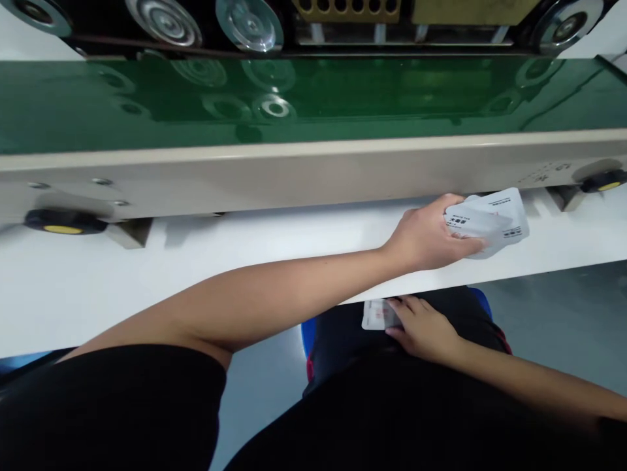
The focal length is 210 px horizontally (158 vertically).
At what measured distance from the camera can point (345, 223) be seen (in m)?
0.28

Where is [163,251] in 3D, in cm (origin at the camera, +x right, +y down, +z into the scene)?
(-17.3, 2.5, 32.0)

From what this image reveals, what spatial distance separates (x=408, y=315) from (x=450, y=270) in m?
0.13

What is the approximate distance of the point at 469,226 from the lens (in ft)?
0.56

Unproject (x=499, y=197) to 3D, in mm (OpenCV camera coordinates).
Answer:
(160, -45, 144)

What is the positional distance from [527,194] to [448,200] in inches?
7.77

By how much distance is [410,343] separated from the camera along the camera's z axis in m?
0.28

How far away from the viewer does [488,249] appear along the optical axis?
196 millimetres

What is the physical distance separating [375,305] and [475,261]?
0.639 ft

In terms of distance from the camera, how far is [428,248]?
0.18m

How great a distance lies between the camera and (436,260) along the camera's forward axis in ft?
0.58

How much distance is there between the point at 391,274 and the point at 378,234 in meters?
0.09

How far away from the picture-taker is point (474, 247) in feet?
0.56

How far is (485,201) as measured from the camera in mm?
152

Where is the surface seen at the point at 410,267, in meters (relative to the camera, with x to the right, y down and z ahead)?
(0.095, 0.042, 0.188)

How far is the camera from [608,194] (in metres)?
0.20
